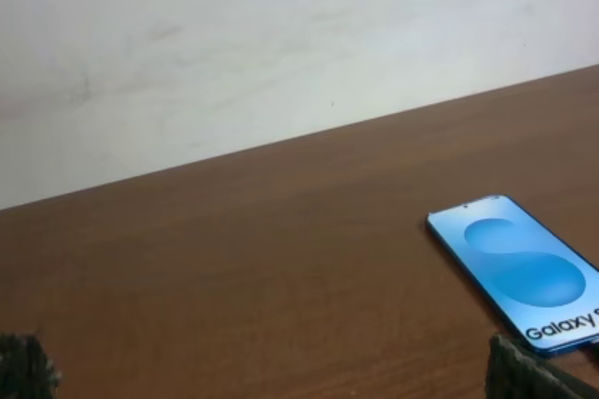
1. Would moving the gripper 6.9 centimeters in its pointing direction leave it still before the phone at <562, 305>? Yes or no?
Yes
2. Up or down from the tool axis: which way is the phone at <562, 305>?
Move down.
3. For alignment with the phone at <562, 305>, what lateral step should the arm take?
Close to 179 millimeters to the right.
